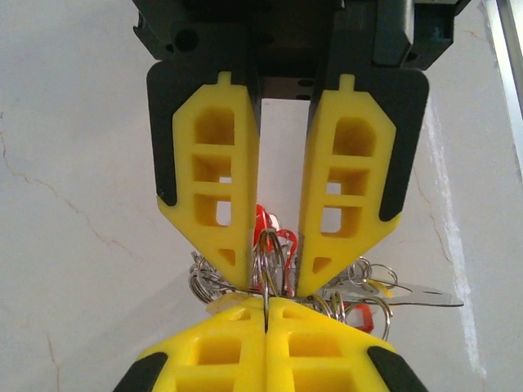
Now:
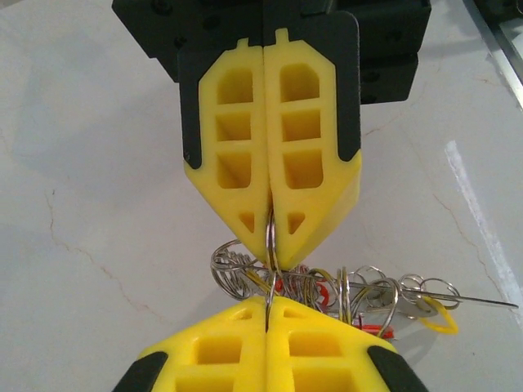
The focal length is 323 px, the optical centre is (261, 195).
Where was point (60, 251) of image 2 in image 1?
[18, 182]
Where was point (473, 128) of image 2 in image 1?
[449, 85]
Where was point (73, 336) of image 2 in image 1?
[42, 266]
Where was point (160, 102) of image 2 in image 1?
[121, 17]
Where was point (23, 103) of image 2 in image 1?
out of view
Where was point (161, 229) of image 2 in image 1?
[128, 165]
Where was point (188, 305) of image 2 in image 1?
[158, 242]
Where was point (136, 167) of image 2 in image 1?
[96, 94]
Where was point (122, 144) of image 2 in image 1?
[79, 66]
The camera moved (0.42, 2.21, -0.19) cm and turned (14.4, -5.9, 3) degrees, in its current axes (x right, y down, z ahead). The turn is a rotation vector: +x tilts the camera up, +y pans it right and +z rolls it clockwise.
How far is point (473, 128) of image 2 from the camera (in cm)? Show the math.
Same point in image 1: (449, 85)
Lens distortion: small
With the camera's turn undone = (449, 85) rotated by (-14.4, 5.9, -3) degrees = (480, 155)
Disparity in y = 155 - 128 = 27 px
Pixels from centre = 155 - 195 = -40 px
Depth = (focal length · move down - pixels from centre · move ahead) / disparity = (323 · 2.21 - (-40) · (-0.19)) / 27 = (713.83 - 7.6) / 27 = 706.23 / 27 = 26.2 cm
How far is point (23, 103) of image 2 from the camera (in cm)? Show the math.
Same point in image 1: out of view, so can't triangulate
Depth ≈ 45.2 cm
